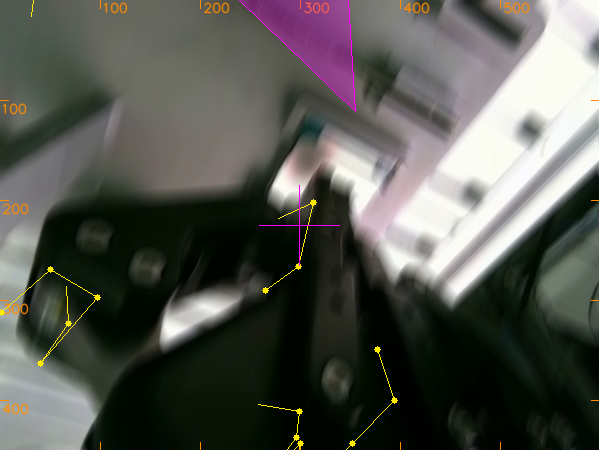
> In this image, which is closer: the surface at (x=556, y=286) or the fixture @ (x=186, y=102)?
In the comparison between the surface at (x=556, y=286) and the fixture @ (x=186, y=102), the closer to the camera is the fixture @ (x=186, y=102).
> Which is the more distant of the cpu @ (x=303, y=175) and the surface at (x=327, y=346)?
Comparing the cpu @ (x=303, y=175) with the surface at (x=327, y=346), the object at greater depth is the cpu @ (x=303, y=175).
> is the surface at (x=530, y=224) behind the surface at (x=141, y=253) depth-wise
yes
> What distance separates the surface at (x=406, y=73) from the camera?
The z-distance from the camera to the surface at (x=406, y=73) is 15.2 cm.
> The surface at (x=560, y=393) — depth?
In this image, the depth of the surface at (x=560, y=393) is roughly 78.9 cm.
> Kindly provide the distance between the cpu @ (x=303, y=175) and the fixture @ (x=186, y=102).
As the crow flies, the cpu @ (x=303, y=175) to the fixture @ (x=186, y=102) is 6.1 cm.
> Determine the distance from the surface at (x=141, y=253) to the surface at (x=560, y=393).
The vector from the surface at (x=141, y=253) to the surface at (x=560, y=393) has a length of 99.6 cm.
